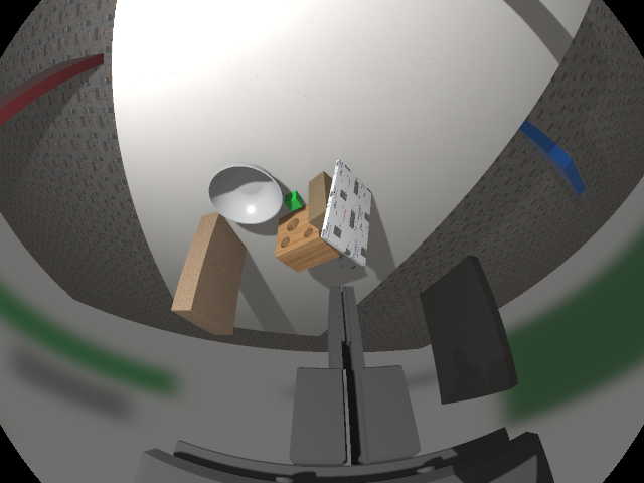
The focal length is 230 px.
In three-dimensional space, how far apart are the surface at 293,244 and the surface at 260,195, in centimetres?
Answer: Approx. 12.9 cm
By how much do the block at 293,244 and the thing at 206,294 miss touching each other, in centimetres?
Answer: Approx. 12.9 cm
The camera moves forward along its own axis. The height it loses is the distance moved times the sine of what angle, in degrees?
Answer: Approx. 39°
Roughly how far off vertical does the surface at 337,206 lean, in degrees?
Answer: Approx. 17°
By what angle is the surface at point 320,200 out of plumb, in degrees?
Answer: Approx. 0°
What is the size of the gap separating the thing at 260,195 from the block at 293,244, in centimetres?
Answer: Approx. 4.6 cm
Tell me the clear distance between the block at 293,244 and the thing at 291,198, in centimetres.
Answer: Approx. 1.7 cm
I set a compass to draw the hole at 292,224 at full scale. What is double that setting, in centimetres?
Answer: Approx. 3.4 cm
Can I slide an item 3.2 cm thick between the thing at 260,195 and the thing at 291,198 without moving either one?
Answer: Nope
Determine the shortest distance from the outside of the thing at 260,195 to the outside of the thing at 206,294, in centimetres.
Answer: Approx. 4.3 cm
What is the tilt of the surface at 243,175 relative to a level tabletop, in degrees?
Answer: Approx. 2°
